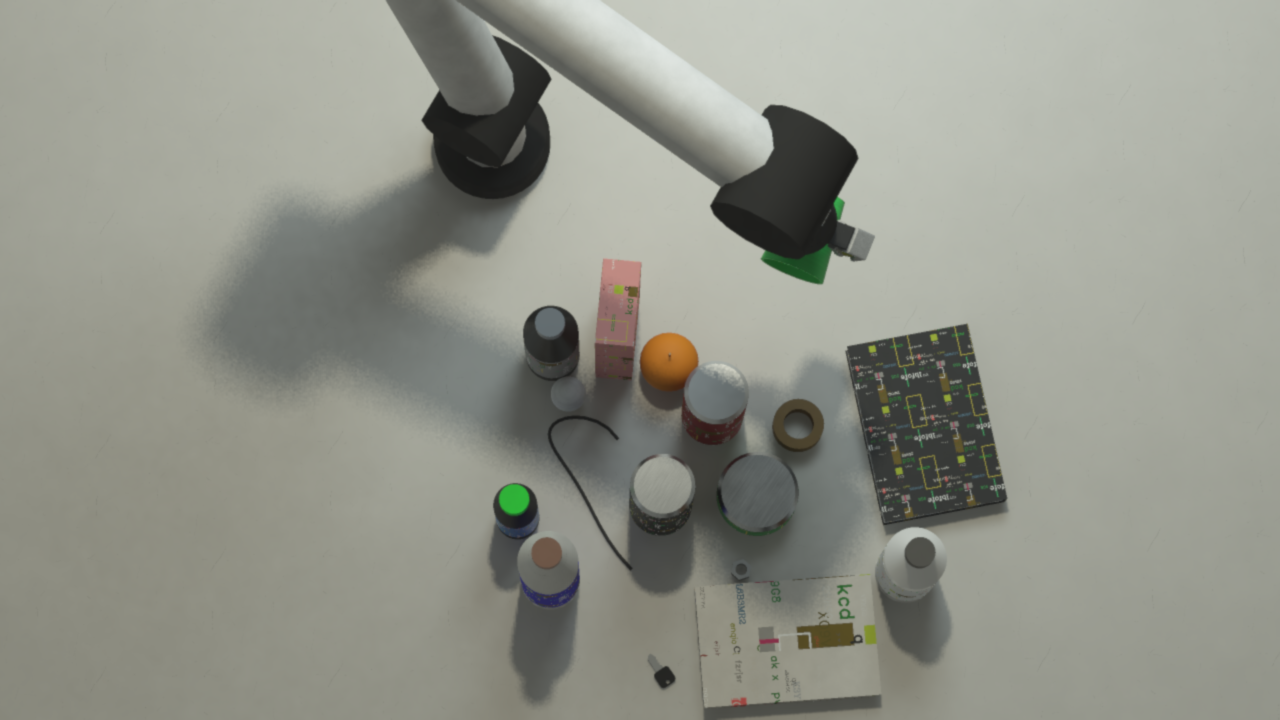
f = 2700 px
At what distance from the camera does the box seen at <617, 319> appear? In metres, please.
2.72 metres
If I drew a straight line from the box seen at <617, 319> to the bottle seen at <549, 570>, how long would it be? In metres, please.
0.27 metres
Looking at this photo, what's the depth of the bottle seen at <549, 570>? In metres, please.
2.65 metres
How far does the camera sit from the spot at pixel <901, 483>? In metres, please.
2.83 metres
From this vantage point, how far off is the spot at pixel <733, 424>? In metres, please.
2.77 metres
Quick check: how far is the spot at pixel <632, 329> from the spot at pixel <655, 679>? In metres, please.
0.37 metres
